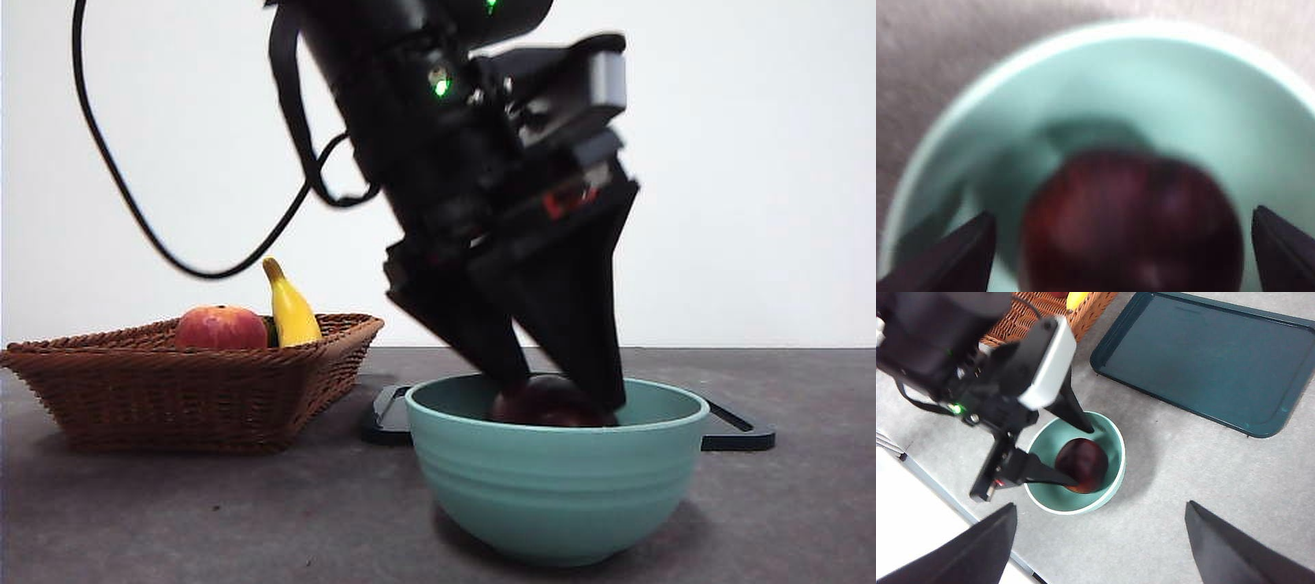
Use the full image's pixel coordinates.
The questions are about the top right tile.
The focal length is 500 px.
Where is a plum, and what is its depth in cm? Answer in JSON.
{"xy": [1134, 251], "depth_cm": 11.7}
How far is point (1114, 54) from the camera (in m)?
0.134
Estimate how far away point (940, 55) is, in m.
0.173
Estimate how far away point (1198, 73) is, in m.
0.143
